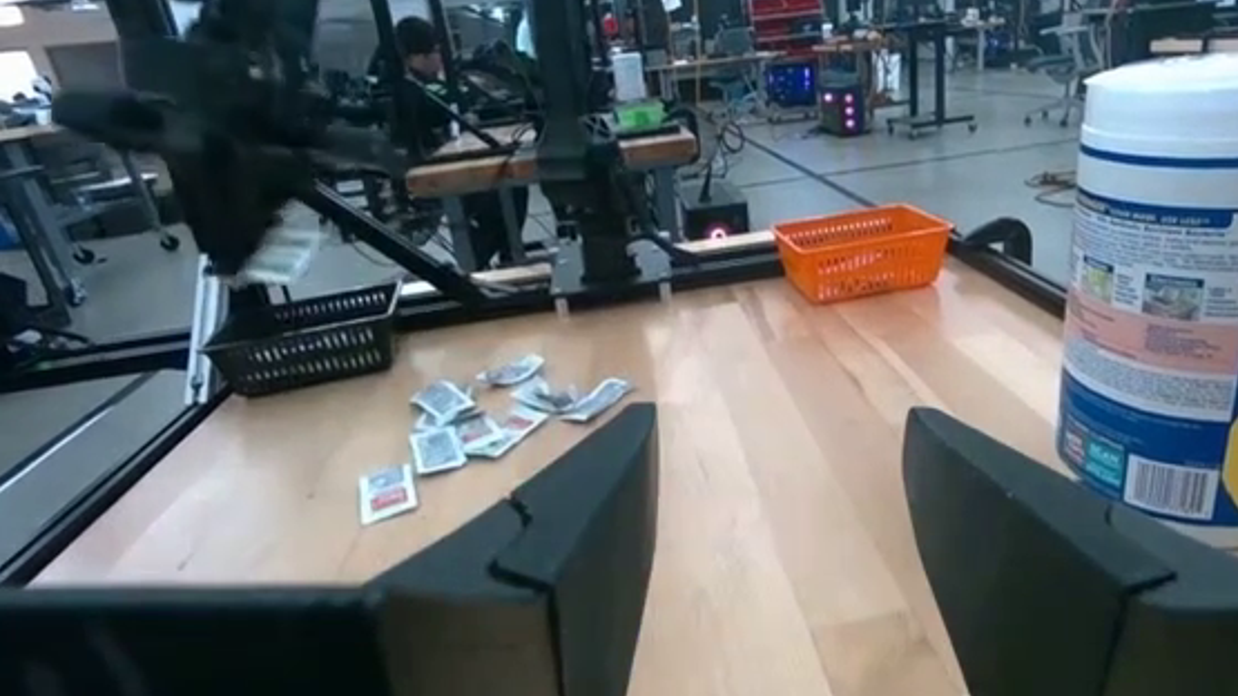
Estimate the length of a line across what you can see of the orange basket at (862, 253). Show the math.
Real size ≈ 15.5 cm
Edge pixels: (784, 267), (949, 239)
Size in the image = √((949 − 784)² + (267 − 239)²) = 167 px
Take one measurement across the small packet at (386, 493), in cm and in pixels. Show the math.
Real size ≈ 3.3 cm
Edge pixels: (361, 501), (414, 486)
Size in the image = √((414 − 361)² + (501 − 486)²) = 55 px
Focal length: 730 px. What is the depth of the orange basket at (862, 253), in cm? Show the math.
Depth = focal length × real size ÷ size in the image = 730 × 15.5 ÷ 167 = 67.8 cm
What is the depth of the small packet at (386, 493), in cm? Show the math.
Depth = focal length × real size ÷ size in the image = 730 × 3.3 ÷ 55 = 43.8 cm
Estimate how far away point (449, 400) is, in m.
0.562
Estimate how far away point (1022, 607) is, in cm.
7.3
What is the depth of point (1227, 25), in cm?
276.3
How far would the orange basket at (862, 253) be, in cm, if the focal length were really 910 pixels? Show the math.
Depth = focal length × real size ÷ size in the image = 910 × 15.5 ÷ 167 = 84.5 cm
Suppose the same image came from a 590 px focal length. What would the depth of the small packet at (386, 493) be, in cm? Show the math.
Depth = focal length × real size ÷ size in the image = 590 × 3.3 ÷ 55 = 35.4 cm
